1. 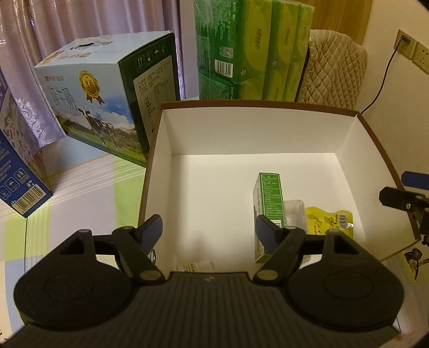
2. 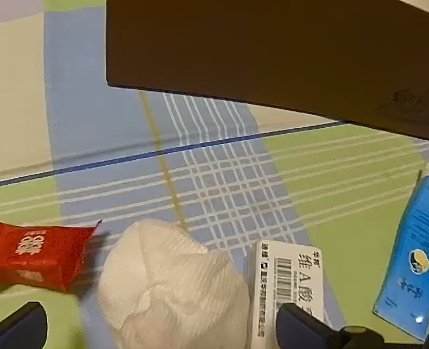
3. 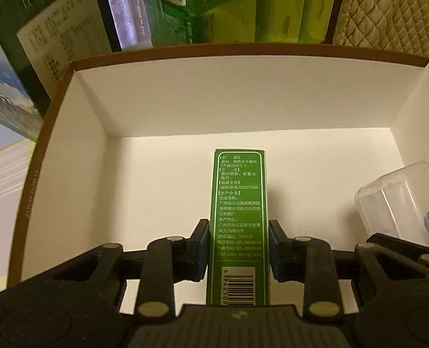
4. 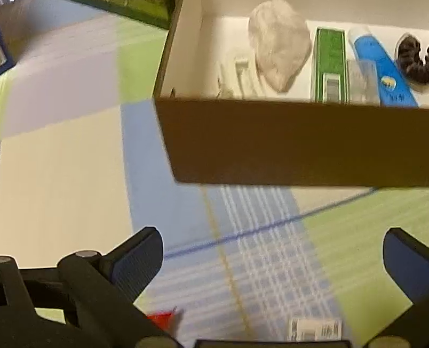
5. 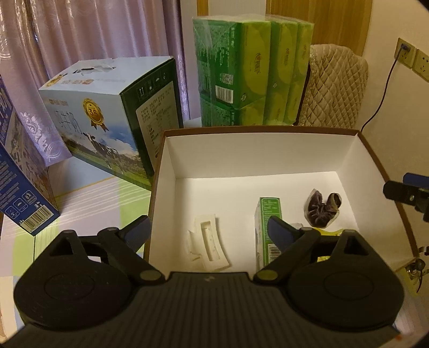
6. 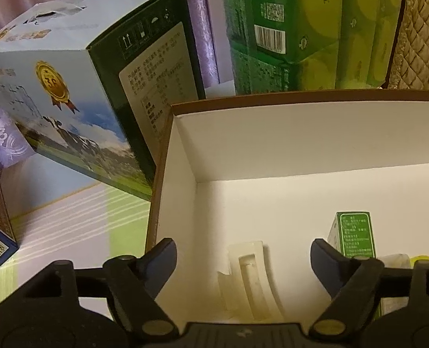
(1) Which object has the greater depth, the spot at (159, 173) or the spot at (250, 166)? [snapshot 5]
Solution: The spot at (250, 166)
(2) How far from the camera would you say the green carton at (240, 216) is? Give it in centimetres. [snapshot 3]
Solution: About 14.4 cm
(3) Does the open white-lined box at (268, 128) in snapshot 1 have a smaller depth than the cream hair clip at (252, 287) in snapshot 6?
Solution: No
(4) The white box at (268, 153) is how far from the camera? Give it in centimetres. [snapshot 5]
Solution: About 32.3 cm
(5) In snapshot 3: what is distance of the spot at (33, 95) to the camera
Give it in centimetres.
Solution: About 21.2 cm
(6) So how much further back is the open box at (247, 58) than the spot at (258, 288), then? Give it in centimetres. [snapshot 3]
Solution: About 9.5 cm
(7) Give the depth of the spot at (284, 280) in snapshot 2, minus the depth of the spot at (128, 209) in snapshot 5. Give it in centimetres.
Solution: -12.6 cm
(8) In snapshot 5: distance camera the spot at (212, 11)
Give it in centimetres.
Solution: About 55.0 cm
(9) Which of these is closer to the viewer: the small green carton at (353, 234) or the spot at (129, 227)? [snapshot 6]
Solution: The small green carton at (353, 234)
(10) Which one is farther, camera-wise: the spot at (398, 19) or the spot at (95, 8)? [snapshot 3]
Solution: The spot at (398, 19)
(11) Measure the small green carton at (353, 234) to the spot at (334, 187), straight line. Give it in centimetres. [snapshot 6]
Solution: About 10.1 cm
